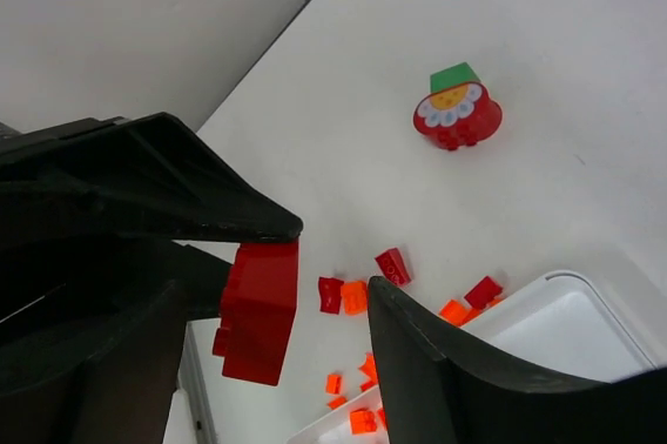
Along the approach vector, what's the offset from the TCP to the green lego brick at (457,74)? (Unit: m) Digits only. 0.254
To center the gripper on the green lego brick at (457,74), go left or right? right
